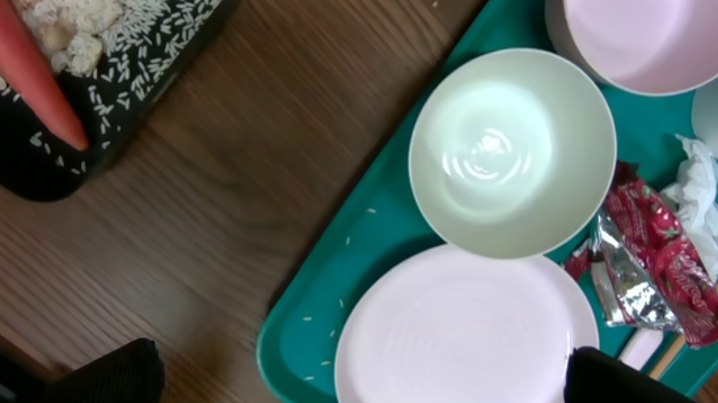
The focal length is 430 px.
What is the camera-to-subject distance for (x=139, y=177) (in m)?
0.275

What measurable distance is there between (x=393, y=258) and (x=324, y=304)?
58 mm

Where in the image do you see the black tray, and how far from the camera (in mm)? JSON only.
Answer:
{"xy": [117, 132], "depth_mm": 265}

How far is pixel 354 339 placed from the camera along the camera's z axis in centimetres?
29.6

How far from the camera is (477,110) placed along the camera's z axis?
27.0 cm

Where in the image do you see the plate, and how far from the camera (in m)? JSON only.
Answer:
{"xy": [465, 350], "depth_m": 0.306}

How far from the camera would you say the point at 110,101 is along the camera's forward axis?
26.1 centimetres

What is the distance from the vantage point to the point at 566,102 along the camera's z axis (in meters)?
0.248

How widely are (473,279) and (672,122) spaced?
171mm

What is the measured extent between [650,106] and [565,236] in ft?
0.383

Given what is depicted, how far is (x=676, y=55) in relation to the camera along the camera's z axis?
25.1cm

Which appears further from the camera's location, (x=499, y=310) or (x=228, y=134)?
(x=499, y=310)

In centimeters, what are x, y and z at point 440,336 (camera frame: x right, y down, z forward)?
(5.9, 9.8, 30.3)

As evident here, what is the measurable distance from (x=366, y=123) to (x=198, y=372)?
0.696ft

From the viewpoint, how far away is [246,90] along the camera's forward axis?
268 millimetres

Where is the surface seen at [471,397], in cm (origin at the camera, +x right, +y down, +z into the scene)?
(8.5, 14.8, 31.4)

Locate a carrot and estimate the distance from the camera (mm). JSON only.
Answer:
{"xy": [30, 55], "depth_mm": 236}

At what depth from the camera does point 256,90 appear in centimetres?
26.9

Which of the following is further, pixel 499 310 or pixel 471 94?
pixel 499 310

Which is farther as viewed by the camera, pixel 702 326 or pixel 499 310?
pixel 499 310
